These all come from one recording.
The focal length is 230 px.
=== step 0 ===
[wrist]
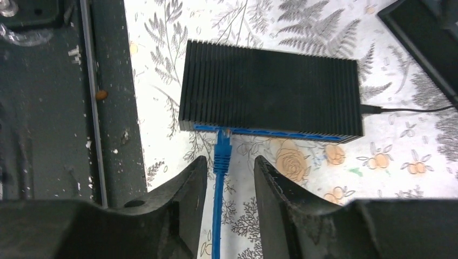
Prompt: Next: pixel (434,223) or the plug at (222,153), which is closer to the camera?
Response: pixel (434,223)

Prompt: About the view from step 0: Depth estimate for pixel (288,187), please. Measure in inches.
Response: approx. 3.6 inches

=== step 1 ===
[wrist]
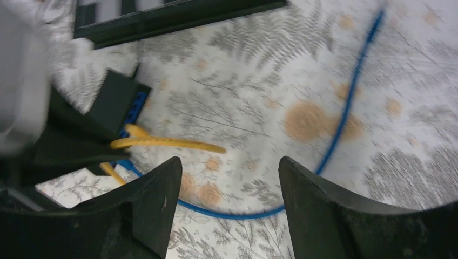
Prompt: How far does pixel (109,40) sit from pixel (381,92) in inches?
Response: approx. 14.9 inches

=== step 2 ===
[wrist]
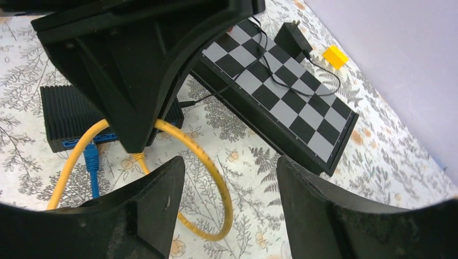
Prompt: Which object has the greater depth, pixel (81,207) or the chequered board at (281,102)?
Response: the chequered board at (281,102)

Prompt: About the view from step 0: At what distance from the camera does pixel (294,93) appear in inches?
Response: approx. 7.0 inches

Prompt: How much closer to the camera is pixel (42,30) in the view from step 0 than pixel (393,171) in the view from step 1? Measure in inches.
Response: 1.4 inches

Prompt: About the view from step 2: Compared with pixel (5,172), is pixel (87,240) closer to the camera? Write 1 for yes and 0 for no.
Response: 1

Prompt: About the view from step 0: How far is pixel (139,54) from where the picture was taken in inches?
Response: approx. 7.9 inches

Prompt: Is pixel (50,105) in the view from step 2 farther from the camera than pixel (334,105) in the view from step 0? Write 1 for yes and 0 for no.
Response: 1

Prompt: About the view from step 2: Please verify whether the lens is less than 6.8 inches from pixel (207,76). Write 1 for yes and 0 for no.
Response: 0

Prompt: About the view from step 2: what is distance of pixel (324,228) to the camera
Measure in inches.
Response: approx. 2.9 inches

